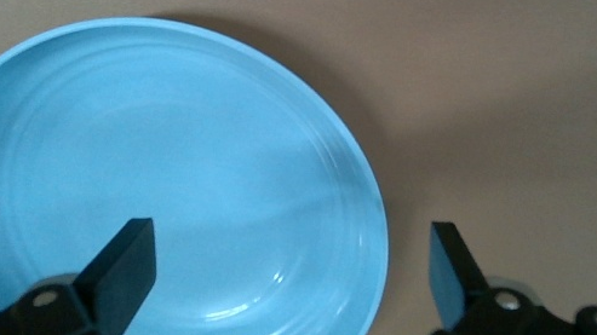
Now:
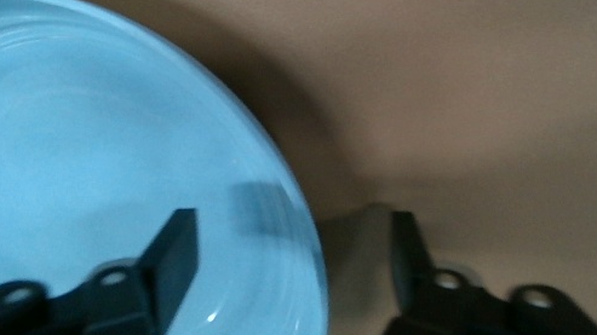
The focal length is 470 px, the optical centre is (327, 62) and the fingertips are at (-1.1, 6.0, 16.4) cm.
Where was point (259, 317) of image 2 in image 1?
[325, 269]
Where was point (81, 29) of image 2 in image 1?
[175, 48]
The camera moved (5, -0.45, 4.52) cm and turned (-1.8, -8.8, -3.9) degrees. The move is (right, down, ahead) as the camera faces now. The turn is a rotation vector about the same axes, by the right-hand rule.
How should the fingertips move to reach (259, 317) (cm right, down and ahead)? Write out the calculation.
In image 1: (325, 269)
Lens distortion: small
Without the rotation = (325, 269) rotated by (1.8, 8.8, 3.9) degrees = (384, 255)
Parallax in x = 384 - 259 = 125 px
Pixels from centre = 384 - 327 = 57 px
Depth = (focal length × move right - pixels from centre × move ahead) / parallax = (470 × 5 - 57 × 4.52) / 125 = (2350 - 257.64) / 125 = 2092.36 / 125 = 16.7 cm
Right of the camera = (x - centre x) × depth / focal length = (259 - 327) × 16.7 / 470 = -2.4 cm
Down from the camera = (y - centre y) × depth / focal length = (317 - 62) × 16.7 / 470 = 9.1 cm
Offset = (right, down, depth) - fingertips = (-2.4, 9.1, 16.7) - (-1.1, 6.0, 16.4) = (-1.3, 3.1, 0.3) cm
If I closed now, would that point be between the fingertips? no
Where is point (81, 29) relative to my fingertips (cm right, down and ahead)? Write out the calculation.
In image 1: (175, 48)
Lens distortion: small
Without the rotation = (175, 48) rotated by (1.8, 8.8, 3.9) degrees = (253, 26)
Parallax in x = 253 - 81 = 172 px
Pixels from centre = 253 - 327 = -74 px
Depth = (focal length × move right - pixels from centre × move ahead) / parallax = (470 × 5 - (-74) × 4.52) / 172 = (2350 - (-334.48)) / 172 = 2684.48 / 172 = 15.6 cm
Right of the camera = (x - centre x) × depth / focal length = (81 - 327) × 15.6 / 470 = -8.2 cm
Down from the camera = (y - centre y) × depth / focal length = (29 - 62) × 15.6 / 470 = -1.1 cm
Offset = (right, down, depth) - fingertips = (-8.2, -1.1, 15.6) - (-1.1, 6.0, 16.4) = (-7.1, -7.1, -0.8) cm
If I closed now, would that point be between the fingertips? no
